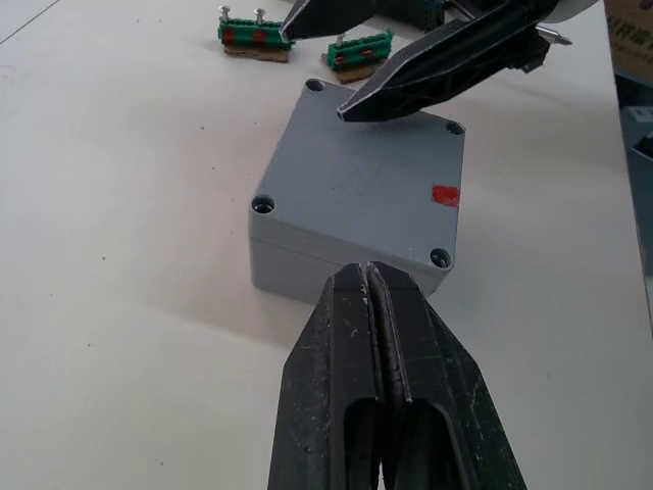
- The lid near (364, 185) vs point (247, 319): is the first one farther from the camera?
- No
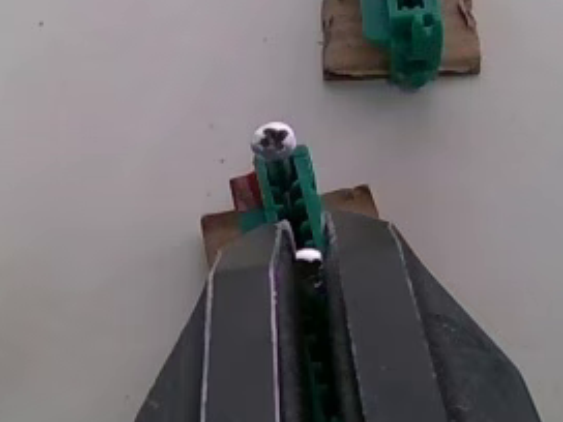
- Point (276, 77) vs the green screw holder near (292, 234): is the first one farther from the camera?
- Yes
